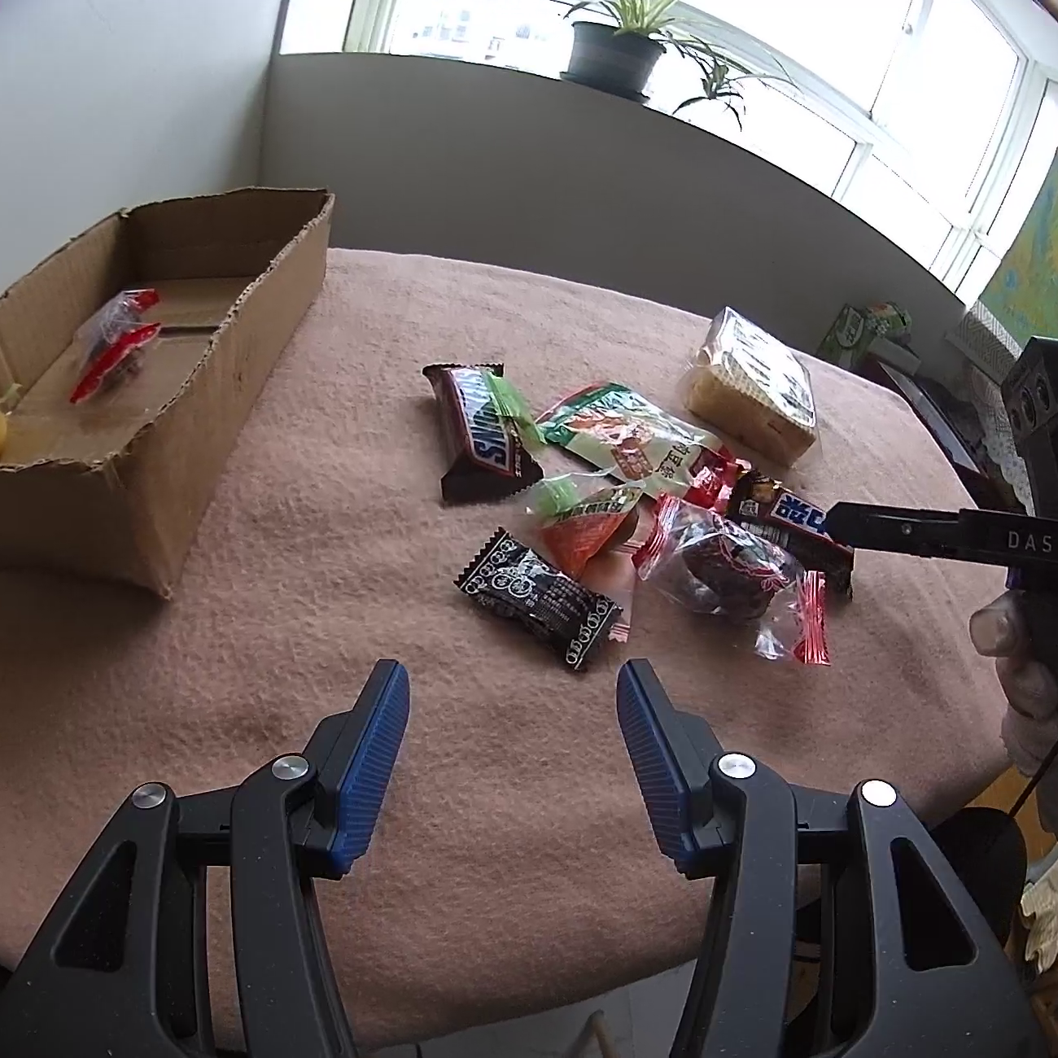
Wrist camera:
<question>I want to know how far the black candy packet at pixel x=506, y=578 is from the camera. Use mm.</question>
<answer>163 millimetres or so.</answer>
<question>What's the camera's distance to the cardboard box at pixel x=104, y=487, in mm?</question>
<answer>Estimated at 91 millimetres.</answer>
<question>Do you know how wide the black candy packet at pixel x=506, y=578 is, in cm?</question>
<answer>Maybe 2.2 centimetres.</answer>
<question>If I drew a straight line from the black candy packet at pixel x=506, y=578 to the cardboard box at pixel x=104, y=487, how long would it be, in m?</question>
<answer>Approximately 0.123 metres.</answer>
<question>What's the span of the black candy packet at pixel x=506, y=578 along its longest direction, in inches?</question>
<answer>around 2.0 inches</answer>
